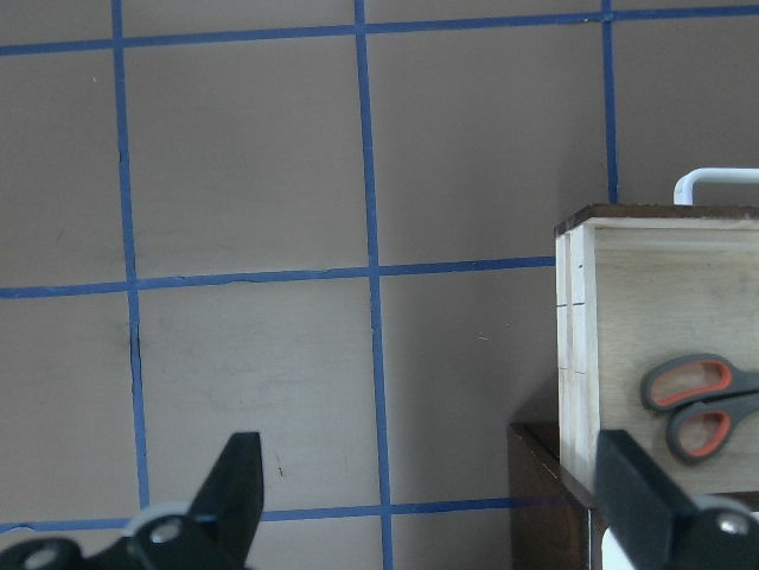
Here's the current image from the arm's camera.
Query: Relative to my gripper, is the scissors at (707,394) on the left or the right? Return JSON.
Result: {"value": "right"}
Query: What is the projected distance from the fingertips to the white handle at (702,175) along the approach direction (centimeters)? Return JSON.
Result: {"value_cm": 26.7}
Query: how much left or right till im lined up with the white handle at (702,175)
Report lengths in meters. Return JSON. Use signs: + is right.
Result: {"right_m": 0.230}
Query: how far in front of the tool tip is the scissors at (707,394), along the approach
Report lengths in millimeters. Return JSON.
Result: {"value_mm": 248}
